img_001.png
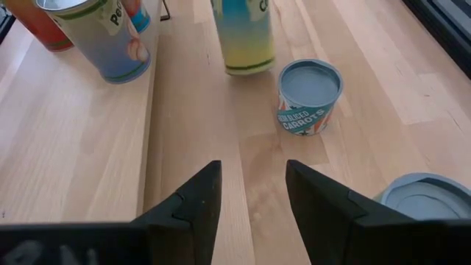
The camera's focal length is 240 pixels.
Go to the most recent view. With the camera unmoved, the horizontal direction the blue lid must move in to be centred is left.
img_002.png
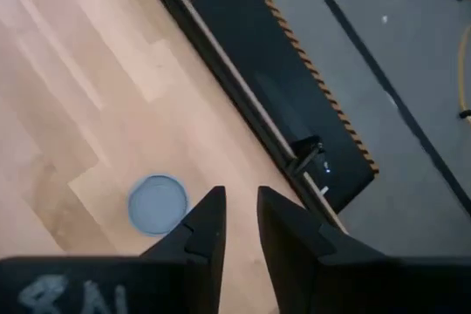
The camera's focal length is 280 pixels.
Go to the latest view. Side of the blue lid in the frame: left.
